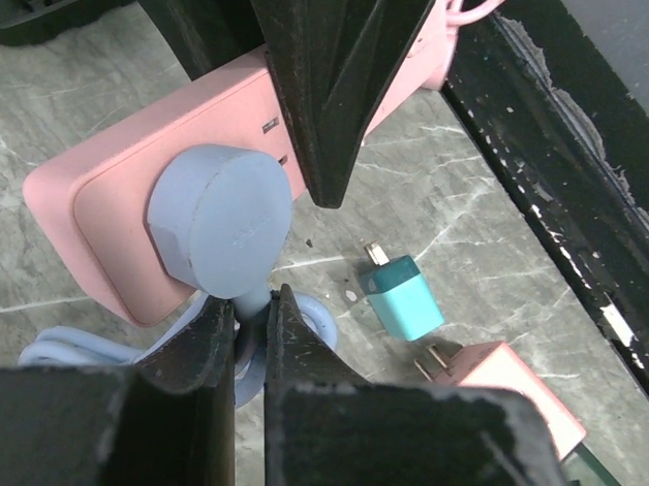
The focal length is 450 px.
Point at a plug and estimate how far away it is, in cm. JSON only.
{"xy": [486, 366], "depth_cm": 23.1}
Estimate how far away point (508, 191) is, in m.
0.32
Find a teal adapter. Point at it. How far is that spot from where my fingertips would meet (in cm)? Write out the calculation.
Where the fingertips would meet: at (261, 293), depth ~ 14.9 cm
Teal adapter: at (395, 287), depth ~ 25.2 cm
Forward = object depth - fingertip depth = 25.2 - 14.9 = 10.3 cm
Right of the fingertips ~ 7.1 cm
Down from the fingertips ~ 0.9 cm
Distance = sqrt(forward**2 + right**2 + down**2) = sqrt(10.3**2 + 7.1**2 + 0.9**2) = 12.5 cm
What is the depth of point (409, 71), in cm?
18.5
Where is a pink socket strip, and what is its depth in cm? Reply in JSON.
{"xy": [88, 189], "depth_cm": 9.5}
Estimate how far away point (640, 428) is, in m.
0.29
